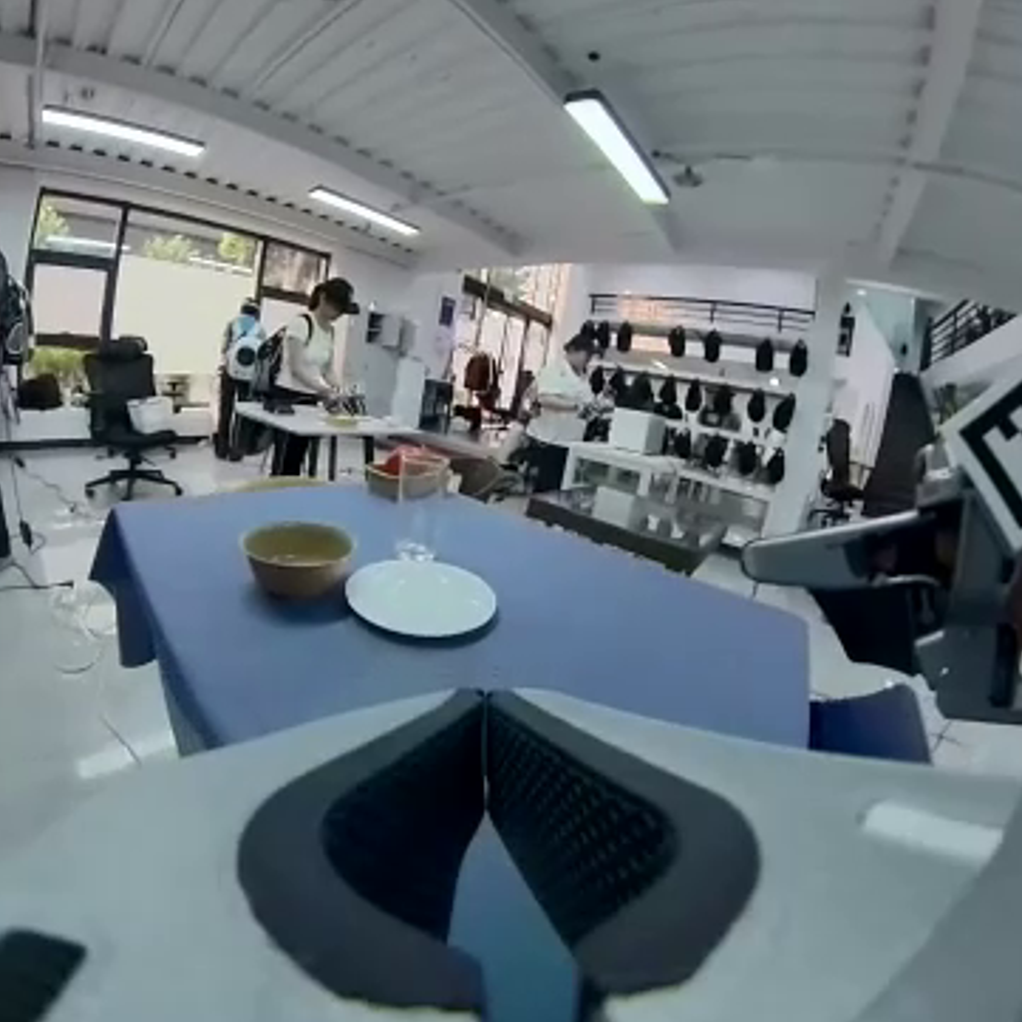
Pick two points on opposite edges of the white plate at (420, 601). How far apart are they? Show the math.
Physical size ≈ 14.5 cm
Edges: (349, 600), (494, 600)
Apparent size = 494 − 349 = 145 px
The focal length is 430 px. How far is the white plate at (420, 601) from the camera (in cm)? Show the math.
Depth = focal length × physical size ÷ apparent size = 430 × 14.5 ÷ 145 = 43.0 cm
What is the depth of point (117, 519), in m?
0.481
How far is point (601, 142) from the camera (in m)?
2.001
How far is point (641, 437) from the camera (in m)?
2.625
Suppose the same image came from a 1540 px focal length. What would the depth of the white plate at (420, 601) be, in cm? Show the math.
Depth = focal length × physical size ÷ apparent size = 1540 × 14.5 ÷ 145 = 154.0 cm
